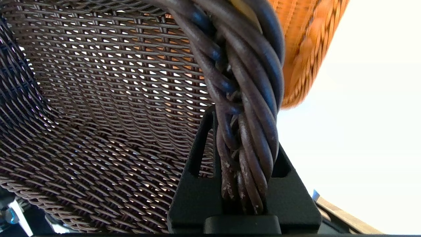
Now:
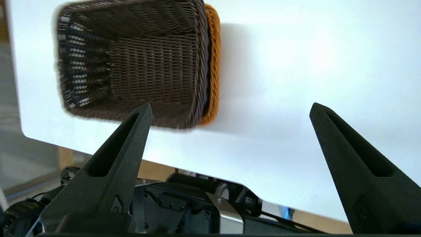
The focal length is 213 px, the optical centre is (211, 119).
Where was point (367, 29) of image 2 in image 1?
out of view
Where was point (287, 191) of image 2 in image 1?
[353, 190]
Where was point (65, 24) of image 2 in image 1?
out of view
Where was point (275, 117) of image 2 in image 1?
[378, 102]
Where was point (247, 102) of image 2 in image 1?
[343, 72]
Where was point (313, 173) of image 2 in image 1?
[401, 185]
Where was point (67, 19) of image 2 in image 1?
out of view
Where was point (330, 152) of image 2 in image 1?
on the gripper
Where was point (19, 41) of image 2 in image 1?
out of view
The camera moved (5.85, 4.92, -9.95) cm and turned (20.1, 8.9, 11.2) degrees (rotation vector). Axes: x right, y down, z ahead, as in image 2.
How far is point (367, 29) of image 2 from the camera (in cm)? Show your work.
Match in image 1: out of view, so can't triangulate
Depth ≈ 34.6 cm
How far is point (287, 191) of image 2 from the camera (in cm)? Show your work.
Match in image 1: (353, 190)
Lens distortion: small
Corrected for the turn = (353, 190) rotated by (-20.1, -8.9, -11.2) degrees = (347, 244)
Disparity in x = 347 - 287 = 60 px
Pixels from centre = 347 - 211 = 136 px
Depth = (focal length · move right - pixels from centre · move ahead) / disparity = (213 · 5.85 - 136 · (-9.95)) / 60 = (1246.05 - (-1353.2)) / 60 = 2599.25 / 60 = 43.3 cm
